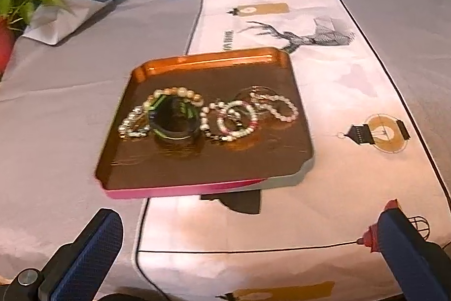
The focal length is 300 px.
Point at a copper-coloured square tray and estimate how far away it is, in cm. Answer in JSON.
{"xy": [134, 167], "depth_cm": 34.7}
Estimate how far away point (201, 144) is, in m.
0.36
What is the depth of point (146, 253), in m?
0.26
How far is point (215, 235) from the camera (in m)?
0.28
